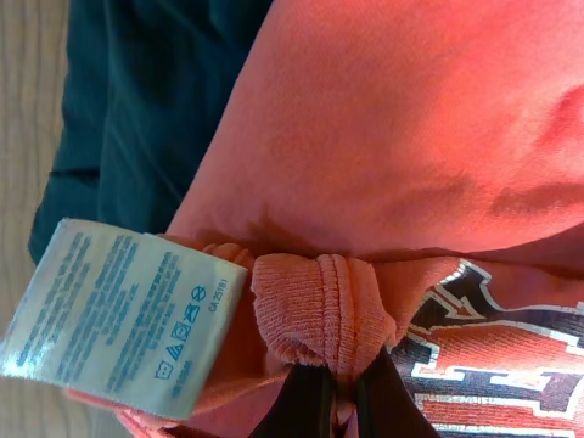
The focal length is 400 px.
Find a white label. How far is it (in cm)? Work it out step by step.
Position in the image: (117, 330)
Opposite edges: (27, 288), (216, 354)
Span in pixels = √((216 - 27)² + (354 - 288)²) = 200 px
Real span ≈ 4.2 cm
Depth = focal length × real span / span in pixels = 400 × 4.2 / 200 = 8.4 cm
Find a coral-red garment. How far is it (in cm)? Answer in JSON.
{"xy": [469, 166], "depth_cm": 9.3}
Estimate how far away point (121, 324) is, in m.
0.08
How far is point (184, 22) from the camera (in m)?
0.11
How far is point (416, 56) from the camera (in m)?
0.08
